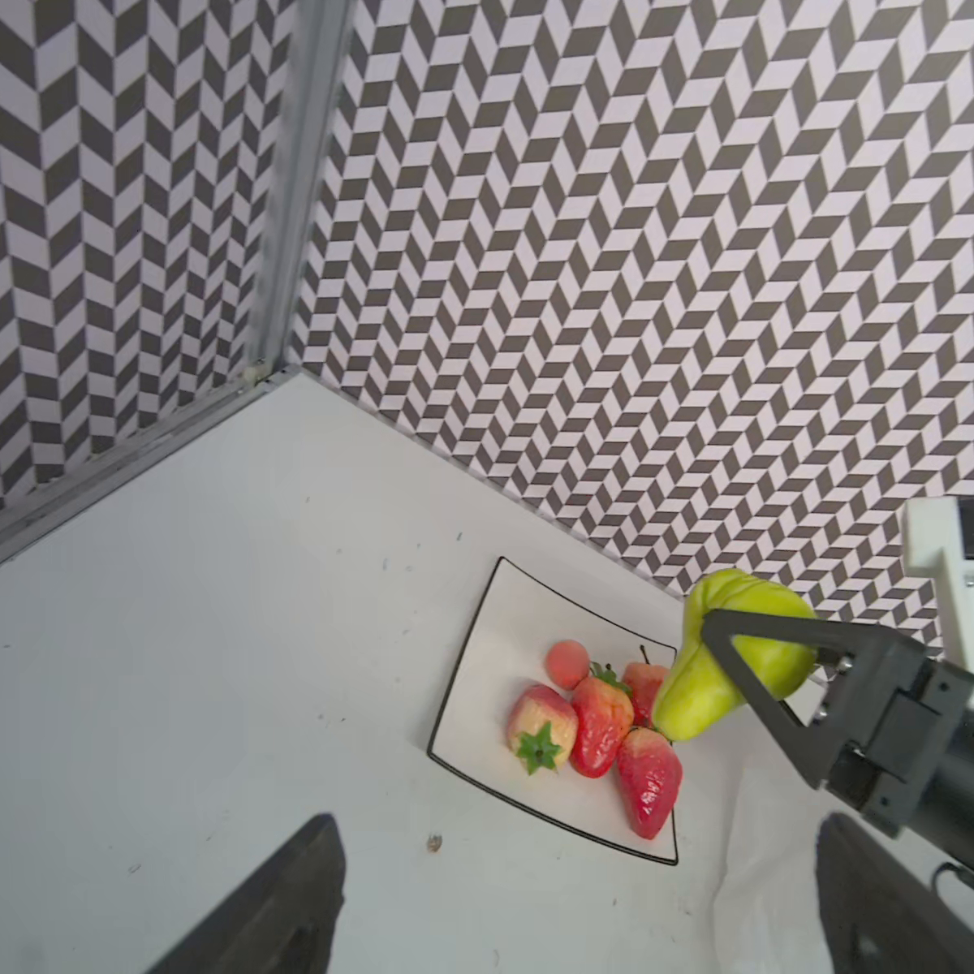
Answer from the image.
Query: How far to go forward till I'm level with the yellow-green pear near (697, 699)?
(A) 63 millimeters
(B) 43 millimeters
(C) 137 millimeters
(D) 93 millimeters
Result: C
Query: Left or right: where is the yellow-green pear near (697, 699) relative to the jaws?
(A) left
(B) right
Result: B
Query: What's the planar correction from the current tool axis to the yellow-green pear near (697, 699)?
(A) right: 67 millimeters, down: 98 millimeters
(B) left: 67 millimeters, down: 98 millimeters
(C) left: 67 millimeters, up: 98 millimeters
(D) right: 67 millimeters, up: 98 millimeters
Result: A
